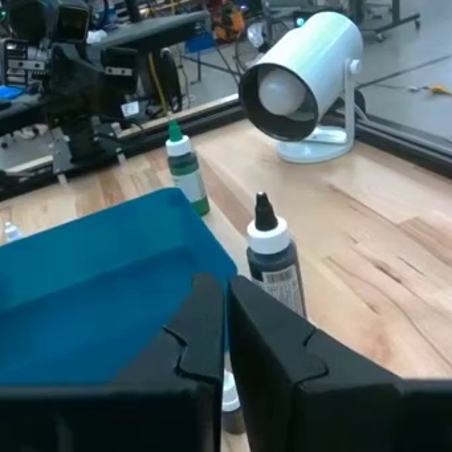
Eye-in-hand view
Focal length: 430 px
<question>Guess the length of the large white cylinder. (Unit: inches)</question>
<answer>About 7.2 inches</answer>
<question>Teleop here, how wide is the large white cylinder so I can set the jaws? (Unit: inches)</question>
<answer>About 3.8 inches</answer>
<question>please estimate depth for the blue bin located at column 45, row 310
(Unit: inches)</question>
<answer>About 17.1 inches</answer>
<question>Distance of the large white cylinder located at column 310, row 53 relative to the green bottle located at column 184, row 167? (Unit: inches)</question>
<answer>About 8.0 inches</answer>
